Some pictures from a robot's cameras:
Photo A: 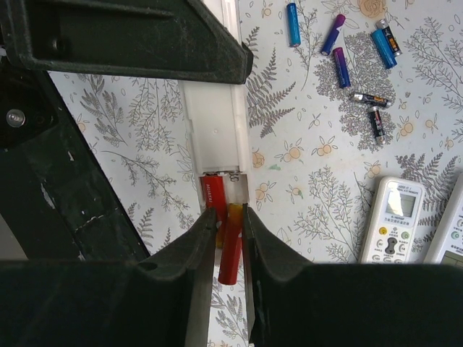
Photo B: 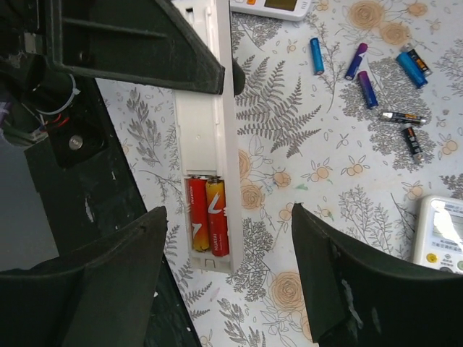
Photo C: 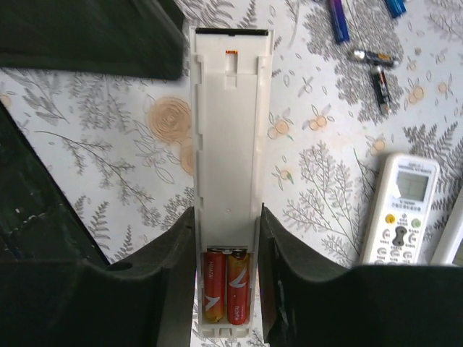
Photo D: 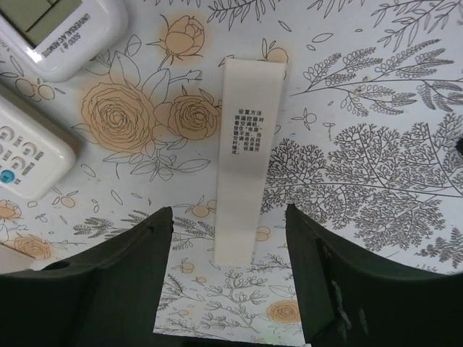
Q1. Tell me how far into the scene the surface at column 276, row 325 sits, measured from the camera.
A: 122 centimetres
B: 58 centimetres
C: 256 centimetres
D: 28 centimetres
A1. D

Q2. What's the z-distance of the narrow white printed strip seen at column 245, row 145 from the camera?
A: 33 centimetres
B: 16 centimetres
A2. B

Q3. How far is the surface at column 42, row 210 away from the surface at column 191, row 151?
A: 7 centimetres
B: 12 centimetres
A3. B

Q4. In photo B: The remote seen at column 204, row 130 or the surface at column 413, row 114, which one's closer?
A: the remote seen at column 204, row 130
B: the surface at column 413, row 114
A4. A

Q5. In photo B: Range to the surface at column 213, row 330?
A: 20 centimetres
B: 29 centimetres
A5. B

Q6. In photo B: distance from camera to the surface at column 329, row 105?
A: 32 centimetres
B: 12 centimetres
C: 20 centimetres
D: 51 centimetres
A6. A

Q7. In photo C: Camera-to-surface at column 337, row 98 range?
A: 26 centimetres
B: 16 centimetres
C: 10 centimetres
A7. A

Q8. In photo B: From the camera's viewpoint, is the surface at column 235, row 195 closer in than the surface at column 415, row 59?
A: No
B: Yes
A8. B

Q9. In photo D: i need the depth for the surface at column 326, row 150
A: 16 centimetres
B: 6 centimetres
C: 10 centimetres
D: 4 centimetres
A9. A

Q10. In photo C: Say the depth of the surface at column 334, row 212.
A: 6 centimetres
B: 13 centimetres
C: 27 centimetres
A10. C

